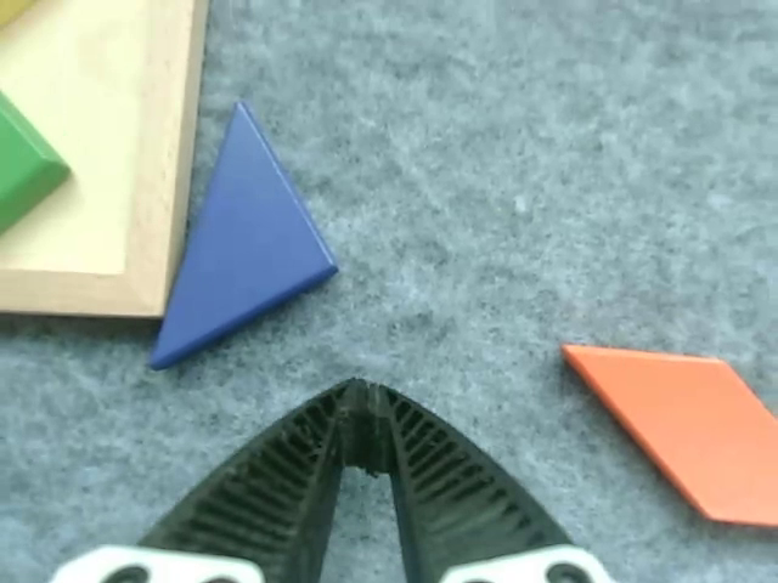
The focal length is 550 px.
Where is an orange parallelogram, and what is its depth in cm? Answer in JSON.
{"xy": [681, 424], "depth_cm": 12.3}
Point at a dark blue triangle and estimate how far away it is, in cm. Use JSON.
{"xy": [238, 244], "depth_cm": 12.6}
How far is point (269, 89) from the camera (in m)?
0.141
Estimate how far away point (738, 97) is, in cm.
14.3
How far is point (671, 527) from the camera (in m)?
0.129
